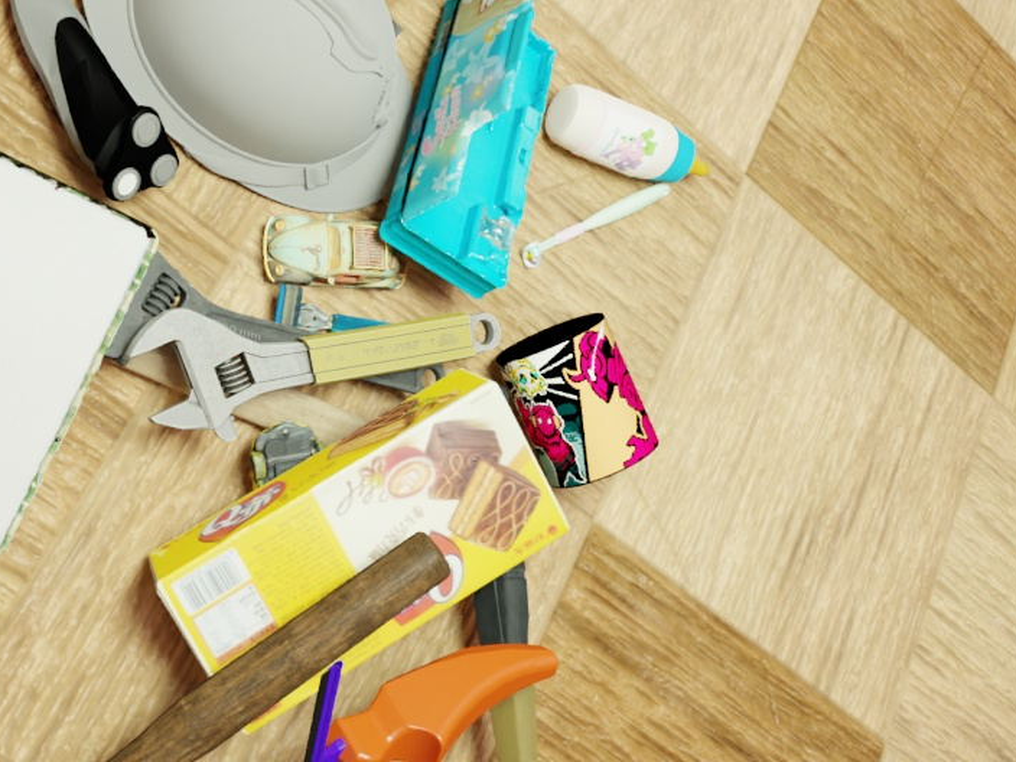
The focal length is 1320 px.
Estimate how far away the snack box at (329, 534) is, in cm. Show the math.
Edges: (189, 645), (528, 447)
True span across the view: about 23.7 cm
Span in the image = sqrt((528 - 189)^2 + (645 - 447)^2) = 393 px
Distance from the camera = focal length * true span / span in the image = 1320 * 23.7 / 393 = 79.6 cm
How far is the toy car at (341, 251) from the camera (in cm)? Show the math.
Edges: (261, 247), (398, 257)
True span across the view: about 9.2 cm
Span in the image = sqrt((398 - 261)^2 + (257 - 247)^2) = 137 px
Distance from the camera = focal length * true span / span in the image = 1320 * 9.2 / 137 = 88.6 cm
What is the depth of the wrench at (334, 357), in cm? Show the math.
Edges: (134, 336), (496, 345)
True span across the view: about 22.9 cm
Span in the image = sqrt((496 - 134)^2 + (345 - 336)^2) = 362 px
Distance from the camera = focal length * true span / span in the image = 1320 * 22.9 / 362 = 83.5 cm
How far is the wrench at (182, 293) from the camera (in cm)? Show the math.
Edges: (114, 334), (443, 369)
True span across the view: about 20.9 cm
Span in the image = sqrt((443 - 114)^2 + (369 - 334)^2) = 331 px
Distance from the camera = focal length * true span / span in the image = 1320 * 20.9 / 331 = 83.3 cm
